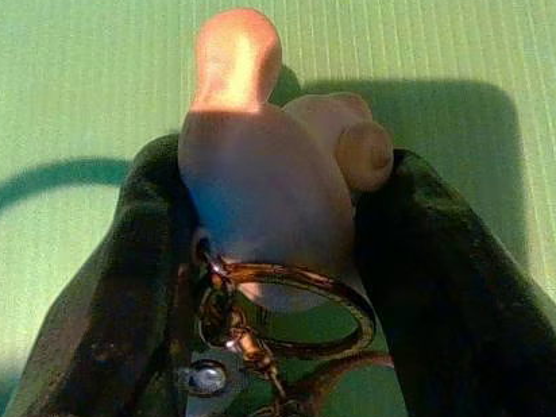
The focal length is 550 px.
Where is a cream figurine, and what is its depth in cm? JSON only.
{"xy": [274, 176], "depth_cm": 8.3}
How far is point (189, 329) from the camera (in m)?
0.080
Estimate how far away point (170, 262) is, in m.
0.069
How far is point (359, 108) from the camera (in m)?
0.108
